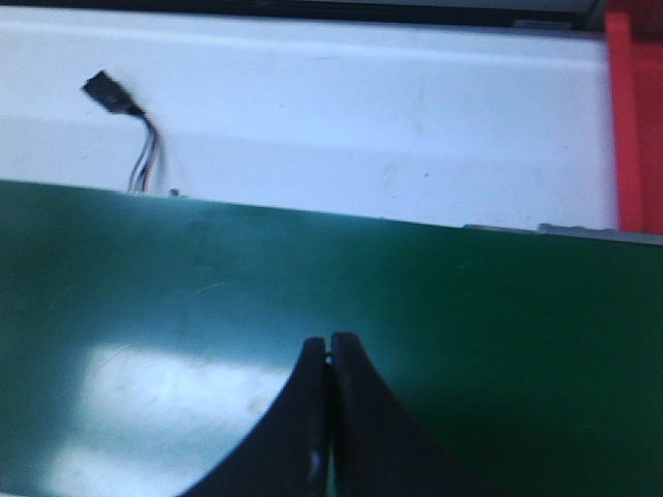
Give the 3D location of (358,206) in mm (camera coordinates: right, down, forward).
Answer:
(19, -19, 319)

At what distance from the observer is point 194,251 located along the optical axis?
24.5 centimetres

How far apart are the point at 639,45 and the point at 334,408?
0.355 metres

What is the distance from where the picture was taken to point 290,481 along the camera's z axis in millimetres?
64

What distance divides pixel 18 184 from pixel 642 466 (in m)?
0.312

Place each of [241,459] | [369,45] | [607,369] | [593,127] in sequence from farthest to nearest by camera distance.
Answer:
[369,45], [593,127], [607,369], [241,459]

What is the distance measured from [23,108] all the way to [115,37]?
0.082 metres

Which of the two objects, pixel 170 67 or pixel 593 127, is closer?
pixel 593 127

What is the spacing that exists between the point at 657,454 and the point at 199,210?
0.224 meters

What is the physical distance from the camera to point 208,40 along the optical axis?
0.372 meters

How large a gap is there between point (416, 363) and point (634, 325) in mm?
95

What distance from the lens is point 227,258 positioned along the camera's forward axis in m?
0.243

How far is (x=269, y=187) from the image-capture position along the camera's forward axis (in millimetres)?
327

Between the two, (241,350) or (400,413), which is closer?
(400,413)

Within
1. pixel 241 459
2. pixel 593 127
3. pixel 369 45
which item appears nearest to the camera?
pixel 241 459

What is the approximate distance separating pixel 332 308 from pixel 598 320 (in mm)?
115

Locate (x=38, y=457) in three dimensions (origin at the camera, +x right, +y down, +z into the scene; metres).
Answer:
(-0.124, 0.095, 0.220)

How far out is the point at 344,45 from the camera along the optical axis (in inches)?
14.20

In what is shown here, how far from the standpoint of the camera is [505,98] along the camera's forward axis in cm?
33.7

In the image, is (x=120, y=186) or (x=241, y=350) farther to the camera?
(x=120, y=186)

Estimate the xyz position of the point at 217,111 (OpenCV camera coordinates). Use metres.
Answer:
(-0.077, -0.086, 0.351)

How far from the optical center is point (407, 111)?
340 mm

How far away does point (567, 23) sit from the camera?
35.3 centimetres
